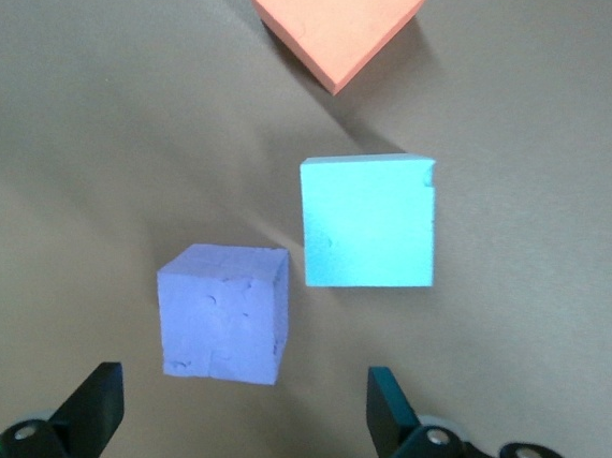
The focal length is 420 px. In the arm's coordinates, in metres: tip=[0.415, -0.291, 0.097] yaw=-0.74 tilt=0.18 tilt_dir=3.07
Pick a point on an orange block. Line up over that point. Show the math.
Orange block: at (338, 17)
Spot straight below the gripper: (264, 333)
Gap right in the image ≈ 0.034 m
Gap up in the image ≈ 0.146 m
Image right, in the arm's axes = (cos(yaw), sin(yaw)) = (cos(-0.74), sin(-0.74)) = (0.738, -0.674)
Image up, in the arm's axes = (-sin(yaw), cos(yaw)) = (0.674, 0.738)
Move = gap right * image right + gap up * image up = 0.034 * (0.738, -0.674) + 0.146 * (0.674, 0.738) = (0.123, 0.085) m
Goal = tip + move = (0.415, -0.291) + (0.123, 0.085) = (0.538, -0.206) m
Length of the move = sqrt(0.123^2 + 0.085^2) = 0.150 m
Lined up already (within 0.02 m)? 0.150 >= 0.02, so no
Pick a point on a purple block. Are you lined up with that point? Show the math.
Purple block: at (223, 312)
Spot straight below the gripper: (264, 333)
Gap right in the image ≈ -0.021 m
Gap up in the image ≈ 0.010 m
Image right, in the arm's axes = (cos(yaw), sin(yaw)) = (cos(-0.74), sin(-0.74)) = (0.738, -0.674)
Image up, in the arm's axes = (-sin(yaw), cos(yaw)) = (0.674, 0.738)
Move = gap right * image right + gap up * image up = -0.021 * (0.738, -0.674) + 0.010 * (0.674, 0.738) = (-0.009, 0.022) m
Goal = tip + move = (0.415, -0.291) + (-0.009, 0.022) = (0.406, -0.269) m
Length of the move = sqrt((-0.009)^2 + 0.022^2) = 0.024 m
Lined up (within 0.02 m)? 0.024 >= 0.02, so no
